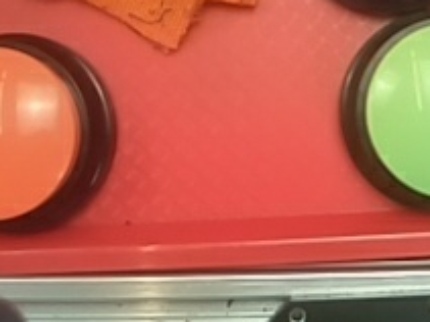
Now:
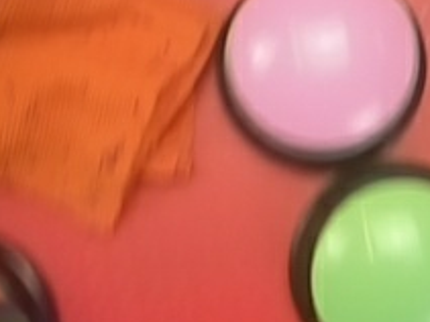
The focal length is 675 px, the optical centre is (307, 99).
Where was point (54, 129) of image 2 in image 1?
out of view
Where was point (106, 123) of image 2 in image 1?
out of view
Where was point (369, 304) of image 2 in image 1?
[416, 131]
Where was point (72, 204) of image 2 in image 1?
[140, 22]
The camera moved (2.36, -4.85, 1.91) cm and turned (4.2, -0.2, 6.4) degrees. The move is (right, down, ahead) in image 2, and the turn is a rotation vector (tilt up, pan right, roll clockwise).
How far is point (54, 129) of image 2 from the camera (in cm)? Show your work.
In image 1: out of view, so can't triangulate
Depth ≈ 27.2 cm
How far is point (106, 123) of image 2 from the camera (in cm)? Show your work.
In image 1: out of view, so can't triangulate
Depth ≈ 26.9 cm
